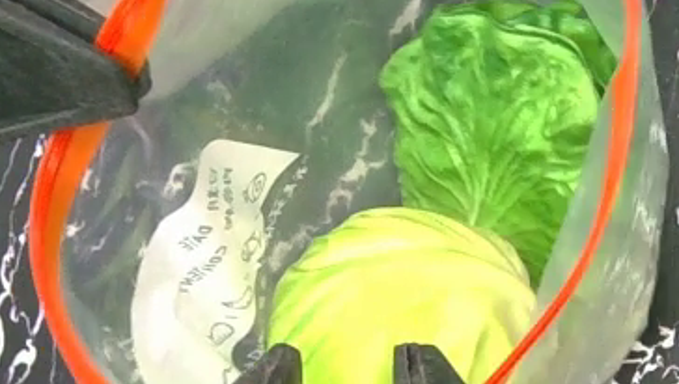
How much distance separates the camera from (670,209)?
14.46 inches

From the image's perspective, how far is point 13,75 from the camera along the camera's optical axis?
182mm

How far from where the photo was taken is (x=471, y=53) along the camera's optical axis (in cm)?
28.0

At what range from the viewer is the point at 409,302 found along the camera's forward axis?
265 millimetres

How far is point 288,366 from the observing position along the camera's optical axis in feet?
0.446

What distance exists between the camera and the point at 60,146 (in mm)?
198

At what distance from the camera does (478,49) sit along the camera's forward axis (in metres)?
0.279

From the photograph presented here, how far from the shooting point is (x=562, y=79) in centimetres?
26.9

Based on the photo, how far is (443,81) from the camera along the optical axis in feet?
0.931

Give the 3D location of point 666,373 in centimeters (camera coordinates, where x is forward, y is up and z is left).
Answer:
(35.1, -8.2, -14.8)

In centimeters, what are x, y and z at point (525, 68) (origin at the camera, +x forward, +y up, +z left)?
(27.3, 4.1, -6.3)
